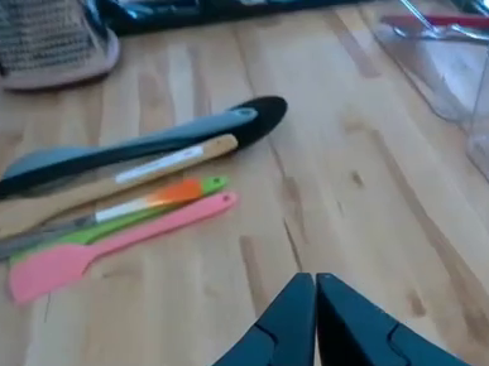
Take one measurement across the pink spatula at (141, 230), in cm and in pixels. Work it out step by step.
True span ≈ 20.4 cm
Opposite edges: (10, 287), (231, 192)
Apparent span = √((231 − 10)² + (287 − 192)²) = 241 px
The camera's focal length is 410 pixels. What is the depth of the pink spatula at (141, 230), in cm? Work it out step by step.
Depth = focal length × true span / apparent span = 410 × 20.4 / 241 = 34.7 cm
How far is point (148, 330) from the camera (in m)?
0.32
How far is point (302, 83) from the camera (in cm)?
51.9
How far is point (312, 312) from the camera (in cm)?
8.2
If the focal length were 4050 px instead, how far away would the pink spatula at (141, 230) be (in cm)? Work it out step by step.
Depth = focal length × true span / apparent span = 4050 × 20.4 / 241 = 342.8 cm
